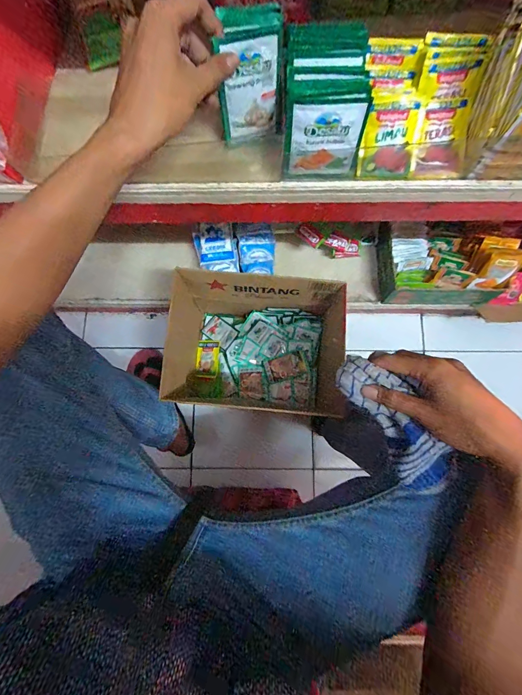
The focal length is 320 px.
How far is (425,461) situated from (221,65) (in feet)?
1.405

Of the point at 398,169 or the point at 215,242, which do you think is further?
the point at 215,242

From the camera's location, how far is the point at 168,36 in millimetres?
260

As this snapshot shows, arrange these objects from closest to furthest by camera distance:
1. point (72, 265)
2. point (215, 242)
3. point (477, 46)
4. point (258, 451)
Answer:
point (72, 265) → point (477, 46) → point (215, 242) → point (258, 451)

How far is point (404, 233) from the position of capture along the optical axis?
29.04 inches

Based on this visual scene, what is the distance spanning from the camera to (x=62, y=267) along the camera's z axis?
0.933 feet

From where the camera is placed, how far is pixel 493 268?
674 millimetres

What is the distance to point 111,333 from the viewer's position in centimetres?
85.6

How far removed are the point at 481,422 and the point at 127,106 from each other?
39.0 cm

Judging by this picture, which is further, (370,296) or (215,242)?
(370,296)

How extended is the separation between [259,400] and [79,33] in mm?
700

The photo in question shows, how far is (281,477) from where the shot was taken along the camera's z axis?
2.527ft

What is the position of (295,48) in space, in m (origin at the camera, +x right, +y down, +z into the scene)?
(0.035, -0.304, 0.326)

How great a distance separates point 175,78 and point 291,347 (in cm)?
58.6

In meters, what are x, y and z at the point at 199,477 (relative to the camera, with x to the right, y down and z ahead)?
(-0.152, 0.321, 0.786)

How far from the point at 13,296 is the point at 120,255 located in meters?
0.644

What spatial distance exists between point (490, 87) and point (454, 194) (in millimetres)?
103

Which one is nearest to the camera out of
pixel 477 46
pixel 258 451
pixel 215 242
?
pixel 477 46

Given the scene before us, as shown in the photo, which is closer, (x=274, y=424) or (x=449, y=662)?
(x=449, y=662)

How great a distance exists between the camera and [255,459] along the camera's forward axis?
0.795m

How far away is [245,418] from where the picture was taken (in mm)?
822

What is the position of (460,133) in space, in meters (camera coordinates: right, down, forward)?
(0.229, -0.246, 0.370)

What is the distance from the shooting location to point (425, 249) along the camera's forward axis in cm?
72.7
